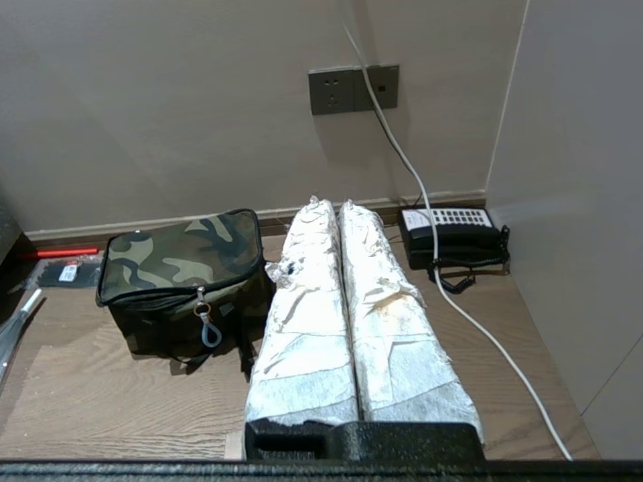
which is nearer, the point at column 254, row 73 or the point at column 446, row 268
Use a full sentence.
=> Of the point at column 254, row 73 and the point at column 446, row 268, the lower depth value goes to the point at column 254, row 73.
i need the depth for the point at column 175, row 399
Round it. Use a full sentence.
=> The range from the camera to the point at column 175, row 399 is 79 cm.
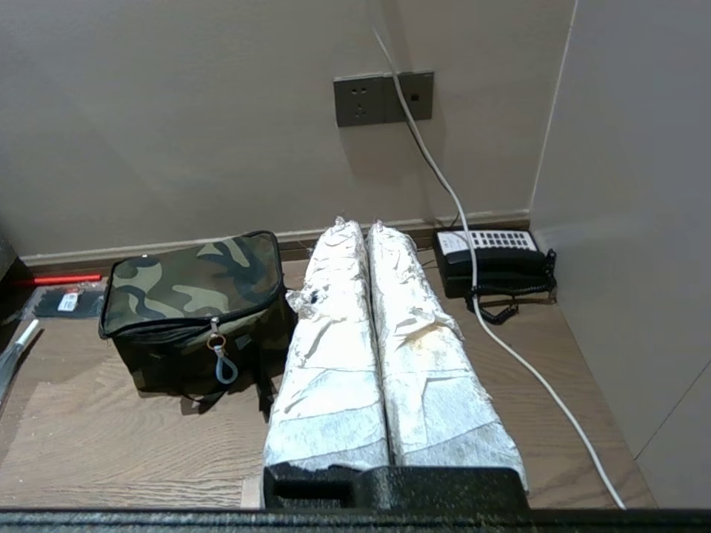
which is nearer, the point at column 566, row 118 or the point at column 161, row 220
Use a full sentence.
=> Of the point at column 566, row 118 and the point at column 161, row 220, the lower depth value goes to the point at column 566, row 118.
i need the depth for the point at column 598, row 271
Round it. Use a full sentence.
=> The range from the camera to the point at column 598, row 271 is 80 cm.
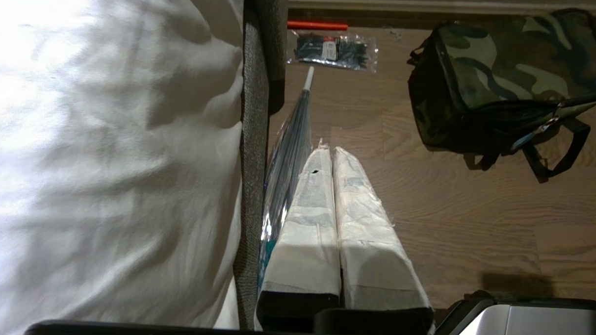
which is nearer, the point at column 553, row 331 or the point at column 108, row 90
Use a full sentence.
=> Of the point at column 553, row 331 and the point at column 108, row 90, the lower depth value goes to the point at column 108, row 90.
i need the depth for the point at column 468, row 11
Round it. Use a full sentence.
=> The range from the camera to the point at column 468, row 11 is 76 cm.
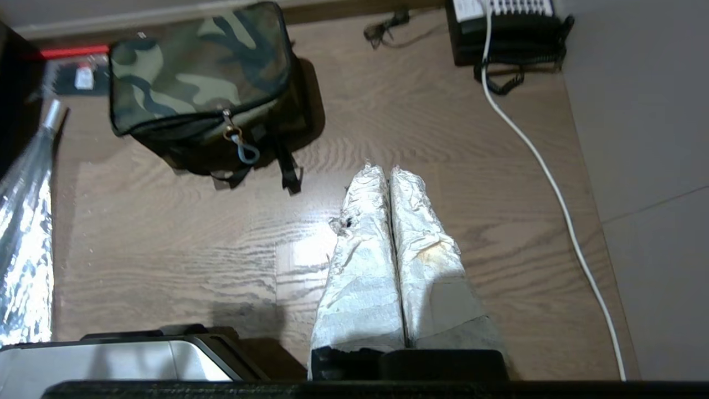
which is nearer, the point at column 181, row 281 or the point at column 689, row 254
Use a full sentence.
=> Of the point at column 181, row 281 and the point at column 689, row 254, the lower depth value goes to the point at column 689, row 254.
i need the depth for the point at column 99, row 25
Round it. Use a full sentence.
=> The range from the camera to the point at column 99, row 25 is 77 cm.
